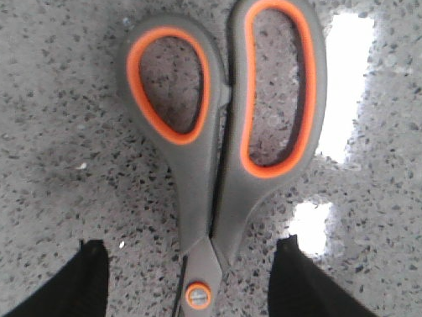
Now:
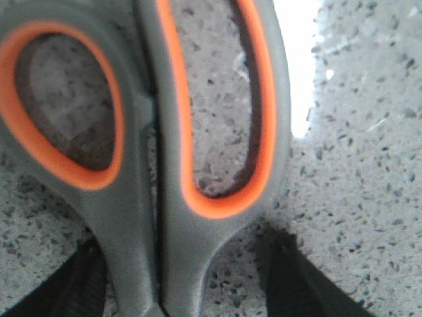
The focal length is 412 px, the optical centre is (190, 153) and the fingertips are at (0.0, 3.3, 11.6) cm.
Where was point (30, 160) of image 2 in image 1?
[141, 117]
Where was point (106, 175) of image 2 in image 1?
[188, 136]
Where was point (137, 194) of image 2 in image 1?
[207, 154]
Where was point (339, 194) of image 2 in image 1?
[354, 179]
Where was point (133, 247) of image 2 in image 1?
[198, 192]
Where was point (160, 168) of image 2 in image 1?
[226, 140]
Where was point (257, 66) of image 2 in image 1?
[306, 76]
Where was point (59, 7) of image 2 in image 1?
[181, 19]
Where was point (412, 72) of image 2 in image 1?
[418, 97]
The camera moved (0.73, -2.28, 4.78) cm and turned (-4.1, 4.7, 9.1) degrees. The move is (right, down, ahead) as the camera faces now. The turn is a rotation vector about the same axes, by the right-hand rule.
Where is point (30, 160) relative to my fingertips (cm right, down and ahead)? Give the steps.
In image 1: (141, 117)
Lens distortion: small
With the camera's turn undone = (141, 117) rotated by (4.1, -4.7, -9.1) degrees = (98, 98)
Disparity in x = 98 − 30 = 68 px
Pixels from centre = 98 − 190 = -92 px
Depth = (focal length × move right − pixels from centre × move ahead) / disparity = (412 × 0.73 − (-92) × 4.78) / 68 = (300.76 − (-439.76)) / 68 = 740.52 / 68 = 10.9 cm
Right of the camera = (x − centre x) × depth / focal length = (30 − 190) × 10.9 / 412 = -4.2 cm
Down from the camera = (y − centre y) × depth / focal length = (160 − 153) × 10.9 / 412 = 0.2 cm
Offset = (right, down, depth) − fingertips = (-4.2, 0.2, 10.9) − (0.0, 3.3, 11.6) = (-4.2, -3.1, -0.7) cm
Between the fingers? no
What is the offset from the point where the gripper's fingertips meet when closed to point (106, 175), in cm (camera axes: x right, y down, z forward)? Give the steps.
In image 1: (188, 136)
Lens distortion: small
With the camera's turn undone = (188, 136) rotated by (4.1, -4.7, -9.1) degrees = (149, 110)
Disparity in y = 110 − 175 = -65 px
Pixels from centre = 110 − 153 = -43 px
Depth = (focal length × move down − pixels from centre × move ahead) / disparity = (412 × (-2.28) − (-43) × 4.78) / (-65) = (-939.36 − (-205.54)) / (-65) = -733.82 / (-65) = 11.3 cm
Right of the camera = (x − centre x) × depth / focal length = (106 − 190) × 11.3 / 412 = -2.3 cm
Down from the camera = (y − centre y) × depth / focal length = (175 − 153) × 11.3 / 412 = 0.6 cm
Offset = (right, down, depth) − fingertips = (-2.3, 0.6, 11.3) − (0.0, 3.3, 11.6) = (-2.3, -2.7, -0.3) cm
Between the fingers? no
